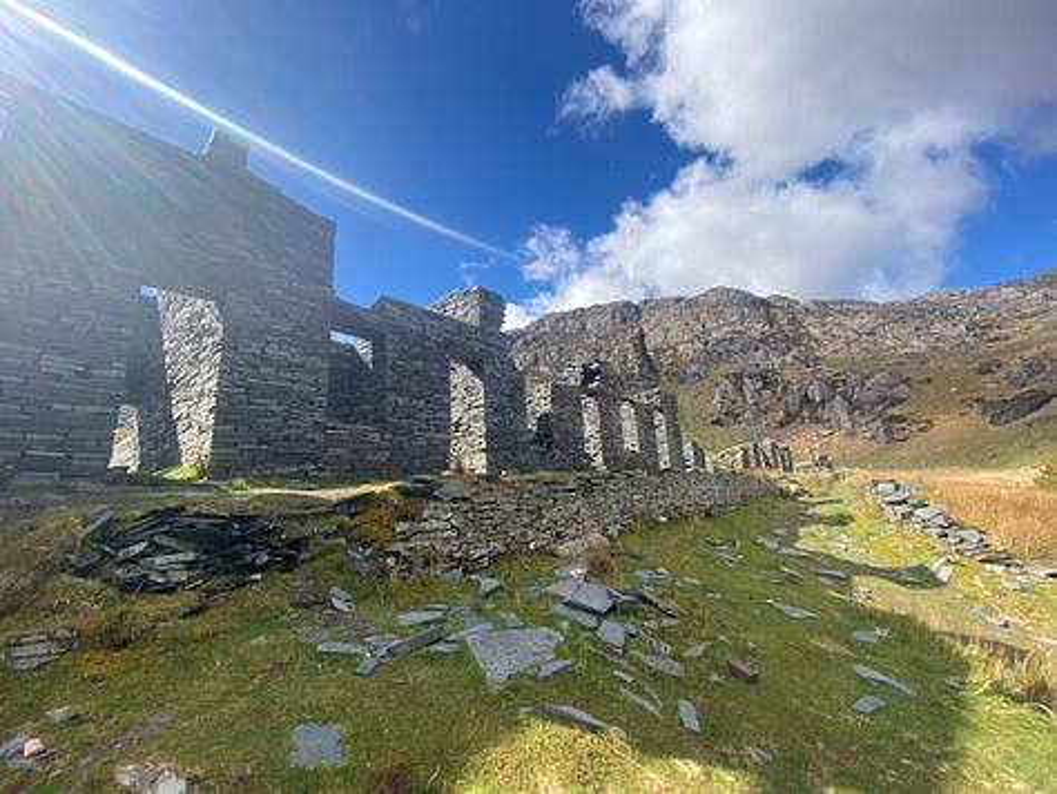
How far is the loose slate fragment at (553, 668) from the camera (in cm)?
461.7
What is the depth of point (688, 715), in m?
4.38
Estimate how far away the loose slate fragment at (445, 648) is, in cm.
480.5
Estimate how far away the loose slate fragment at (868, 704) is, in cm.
527.3
